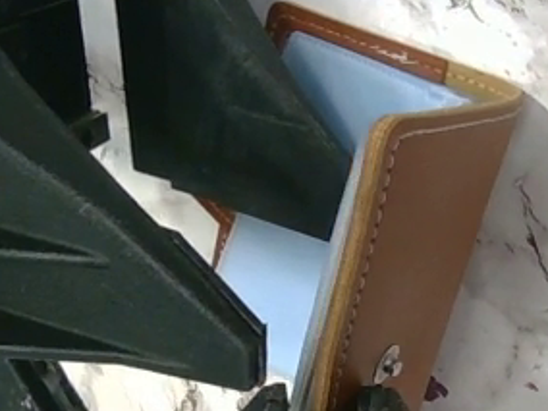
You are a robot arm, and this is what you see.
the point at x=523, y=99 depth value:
18 cm.
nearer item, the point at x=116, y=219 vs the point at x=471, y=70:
The point at x=116, y=219.
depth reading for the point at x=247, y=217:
22 cm.
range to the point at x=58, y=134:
14 cm.
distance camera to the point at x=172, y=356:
15 cm.
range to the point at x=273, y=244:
22 cm.
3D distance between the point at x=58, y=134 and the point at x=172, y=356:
5 cm.
